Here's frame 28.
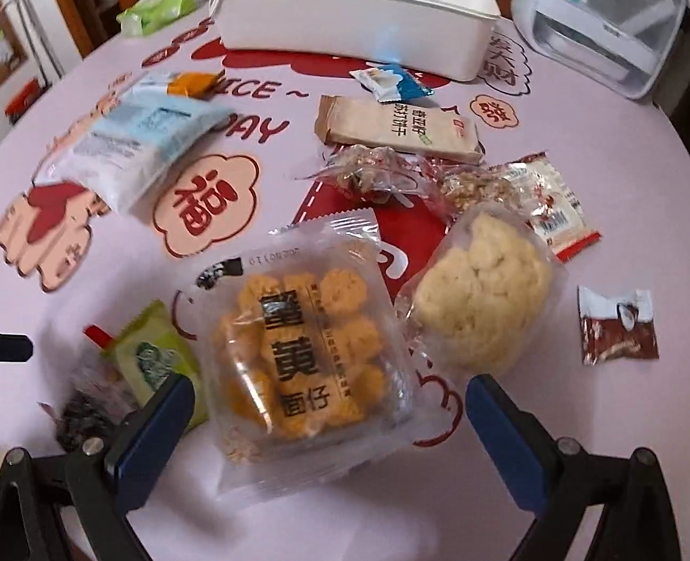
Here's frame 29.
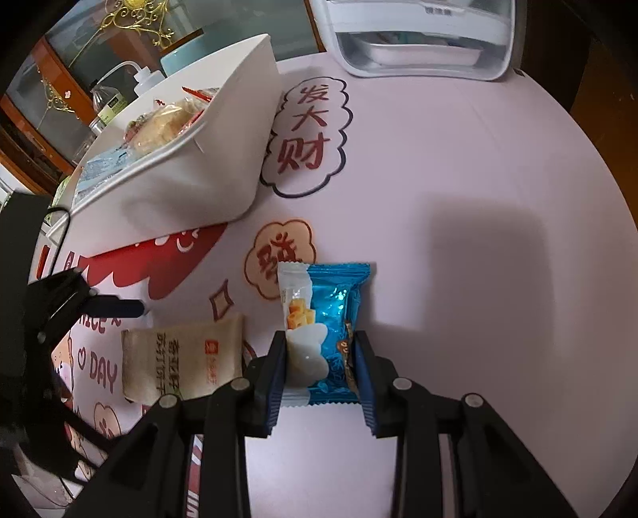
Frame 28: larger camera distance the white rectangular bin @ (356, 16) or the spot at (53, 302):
The white rectangular bin @ (356, 16)
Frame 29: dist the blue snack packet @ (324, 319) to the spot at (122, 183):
15 cm
